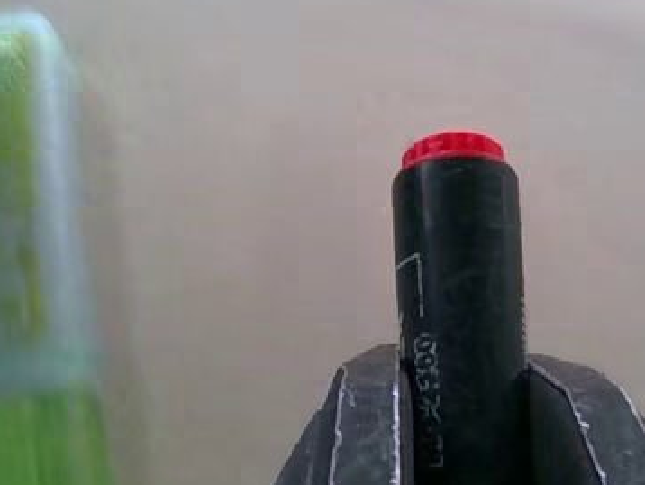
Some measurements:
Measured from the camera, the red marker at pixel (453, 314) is 9 centimeters away.
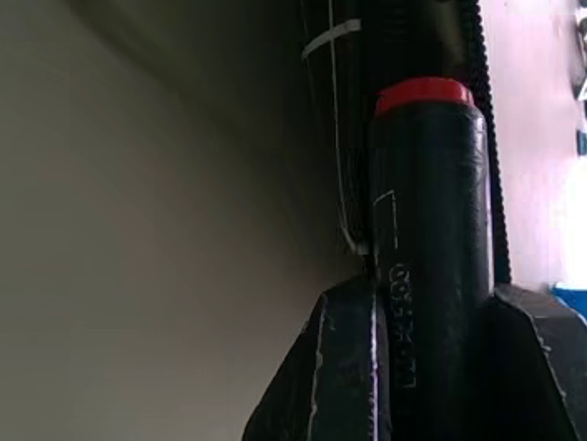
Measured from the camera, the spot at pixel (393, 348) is 9 centimeters away.
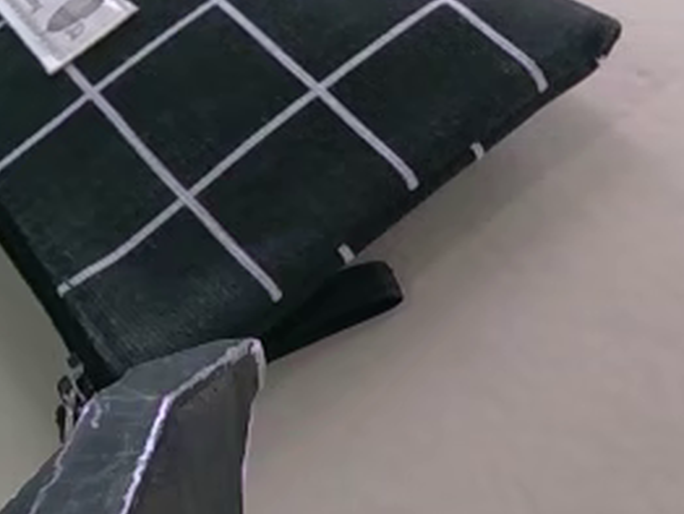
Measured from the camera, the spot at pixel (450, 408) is 19 centimeters away.
